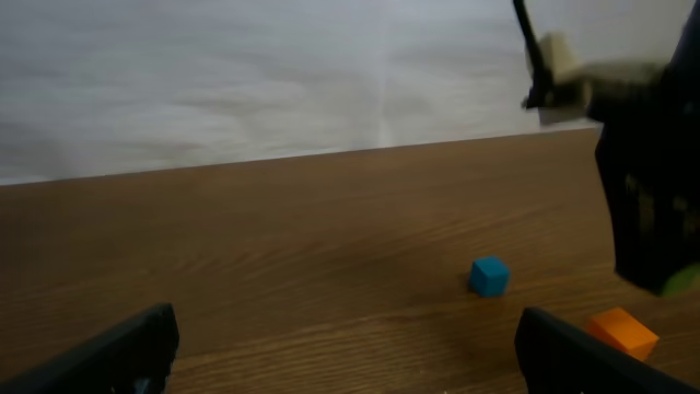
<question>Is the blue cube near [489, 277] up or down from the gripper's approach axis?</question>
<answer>down</answer>
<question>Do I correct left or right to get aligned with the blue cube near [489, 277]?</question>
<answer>right</answer>
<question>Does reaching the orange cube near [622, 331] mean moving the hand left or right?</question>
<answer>right</answer>
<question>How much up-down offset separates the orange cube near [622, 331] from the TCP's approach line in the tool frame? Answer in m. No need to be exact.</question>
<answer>down 0.11</answer>
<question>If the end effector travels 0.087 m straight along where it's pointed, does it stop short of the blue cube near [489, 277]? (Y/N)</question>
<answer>Y.</answer>
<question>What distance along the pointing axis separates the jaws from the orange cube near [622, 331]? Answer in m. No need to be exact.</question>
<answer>0.10</answer>
